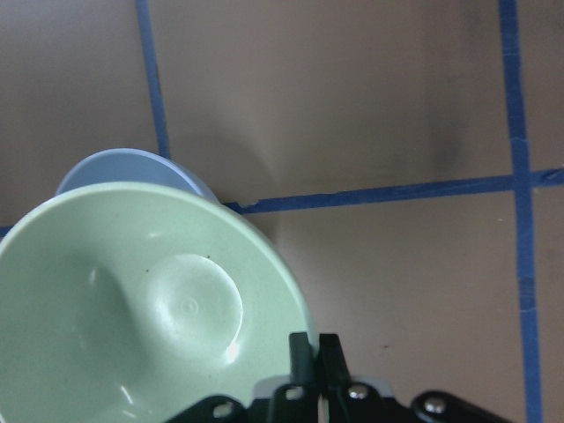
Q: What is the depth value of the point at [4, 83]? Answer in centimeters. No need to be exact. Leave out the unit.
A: 35
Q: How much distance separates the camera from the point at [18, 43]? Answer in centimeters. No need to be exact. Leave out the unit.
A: 34
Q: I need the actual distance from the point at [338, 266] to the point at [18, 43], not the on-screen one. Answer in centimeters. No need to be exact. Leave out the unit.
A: 32
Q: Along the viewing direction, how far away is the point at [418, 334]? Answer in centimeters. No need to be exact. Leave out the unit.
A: 29
